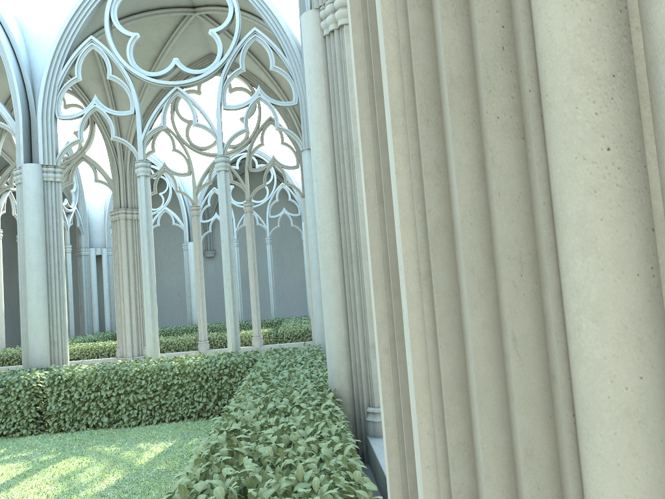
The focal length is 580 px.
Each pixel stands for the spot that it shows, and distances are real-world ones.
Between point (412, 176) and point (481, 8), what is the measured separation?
0.26 metres

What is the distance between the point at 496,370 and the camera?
0.83 meters

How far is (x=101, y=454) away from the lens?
6569 mm

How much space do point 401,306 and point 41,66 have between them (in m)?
10.3

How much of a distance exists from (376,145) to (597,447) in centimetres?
81

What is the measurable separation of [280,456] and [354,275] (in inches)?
75.7

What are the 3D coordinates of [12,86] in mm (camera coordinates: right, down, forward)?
(-5130, -2604, 9219)

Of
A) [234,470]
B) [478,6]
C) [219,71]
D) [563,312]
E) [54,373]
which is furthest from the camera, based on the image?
[219,71]

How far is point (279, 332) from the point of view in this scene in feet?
46.3

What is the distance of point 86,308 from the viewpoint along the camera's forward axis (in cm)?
2108

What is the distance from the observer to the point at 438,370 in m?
0.88

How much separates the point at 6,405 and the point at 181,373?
2.47m

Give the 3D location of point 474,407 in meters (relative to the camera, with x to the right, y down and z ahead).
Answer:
(0.21, 0.23, 0.84)

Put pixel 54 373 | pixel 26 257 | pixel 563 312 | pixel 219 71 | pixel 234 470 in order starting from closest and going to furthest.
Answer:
1. pixel 563 312
2. pixel 234 470
3. pixel 54 373
4. pixel 26 257
5. pixel 219 71

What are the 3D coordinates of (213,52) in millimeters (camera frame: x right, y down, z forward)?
(-2897, -4817, 14075)

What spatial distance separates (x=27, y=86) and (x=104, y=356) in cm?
692

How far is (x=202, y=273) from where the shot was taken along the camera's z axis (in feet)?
45.4

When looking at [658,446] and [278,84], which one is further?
[278,84]

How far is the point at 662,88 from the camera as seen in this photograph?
698 mm

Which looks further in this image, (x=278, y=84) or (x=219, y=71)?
(x=278, y=84)

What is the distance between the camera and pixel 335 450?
2906 millimetres

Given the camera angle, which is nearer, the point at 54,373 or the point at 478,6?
the point at 478,6

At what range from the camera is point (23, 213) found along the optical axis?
9.10 meters
